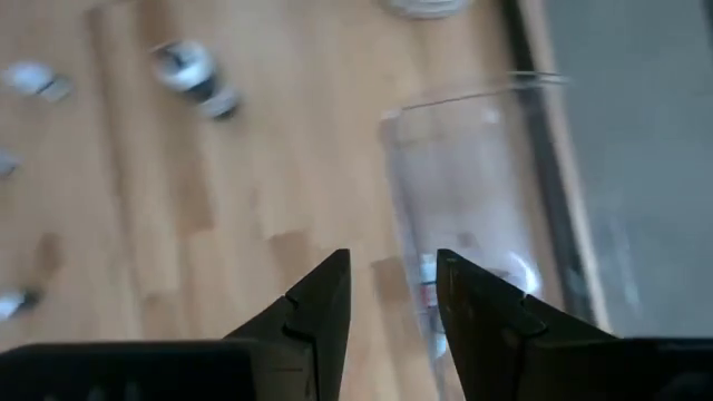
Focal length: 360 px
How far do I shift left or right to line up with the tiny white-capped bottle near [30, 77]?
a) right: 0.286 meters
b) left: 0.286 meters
b
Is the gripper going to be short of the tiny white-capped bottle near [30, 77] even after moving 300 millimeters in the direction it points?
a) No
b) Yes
a
